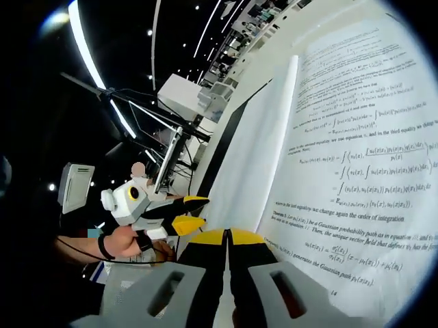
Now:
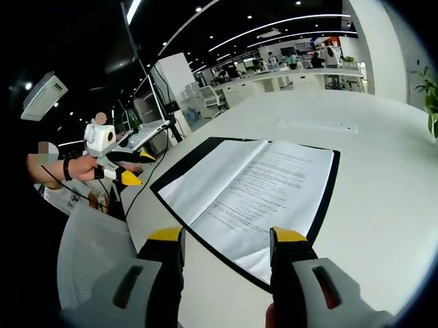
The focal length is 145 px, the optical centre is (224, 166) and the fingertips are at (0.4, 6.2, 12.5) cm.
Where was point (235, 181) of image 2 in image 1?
[295, 132]
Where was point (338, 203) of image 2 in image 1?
out of view
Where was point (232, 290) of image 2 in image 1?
out of view
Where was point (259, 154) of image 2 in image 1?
[299, 71]
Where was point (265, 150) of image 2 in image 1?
[304, 62]
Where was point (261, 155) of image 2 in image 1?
[305, 68]
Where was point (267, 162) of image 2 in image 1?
[324, 67]
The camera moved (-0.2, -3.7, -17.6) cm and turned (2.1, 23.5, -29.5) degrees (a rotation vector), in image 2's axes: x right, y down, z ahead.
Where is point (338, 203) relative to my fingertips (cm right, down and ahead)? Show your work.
Match in image 1: out of view, so can't triangulate
Depth ≈ 17.9 cm
Right of the camera ≈ 18.9 cm
Down from the camera ≈ 6.2 cm
From the fingertips = (right, down, depth) − fingertips = (18.9, 6.2, 17.9) − (0.4, 6.2, 12.5) = (18.5, 0.0, 5.4) cm
Is that point where the fingertips would close? no
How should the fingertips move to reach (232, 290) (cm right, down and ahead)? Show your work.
Match in image 1: out of view, so can't triangulate
Depth ≈ 14.3 cm
Right of the camera ≈ 1.0 cm
Down from the camera ≈ 16.8 cm
From the fingertips = (right, down, depth) − fingertips = (1.0, 16.8, 14.3) − (0.4, 6.2, 12.5) = (0.6, 10.6, 1.8) cm
Is that point where the fingertips would close? no
